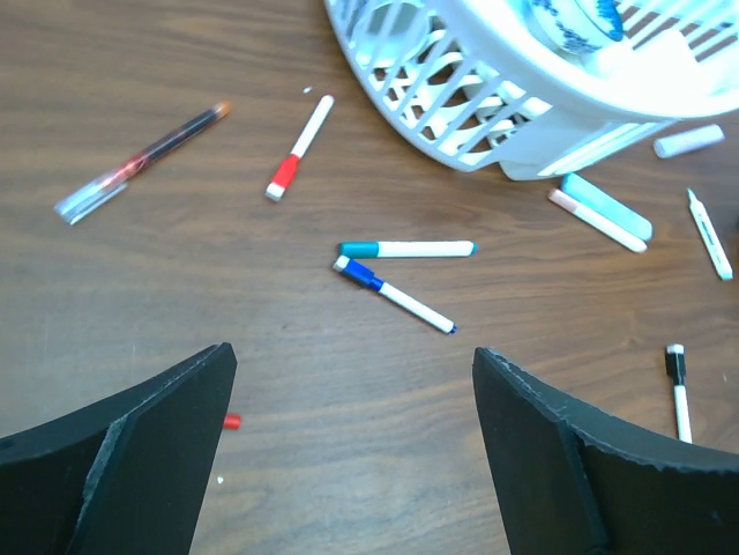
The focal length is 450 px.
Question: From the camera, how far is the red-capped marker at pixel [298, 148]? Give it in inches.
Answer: 14.0 inches from the camera.

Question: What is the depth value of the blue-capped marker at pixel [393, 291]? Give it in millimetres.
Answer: I'd say 352 millimetres.

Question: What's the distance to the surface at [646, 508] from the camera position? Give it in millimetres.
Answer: Approximately 56 millimetres.

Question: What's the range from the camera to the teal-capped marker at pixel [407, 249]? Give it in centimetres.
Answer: It's roughly 36.6 centimetres from the lens.

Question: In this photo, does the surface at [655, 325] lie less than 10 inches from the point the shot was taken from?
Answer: Nope

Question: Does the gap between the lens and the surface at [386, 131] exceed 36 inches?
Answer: Nope

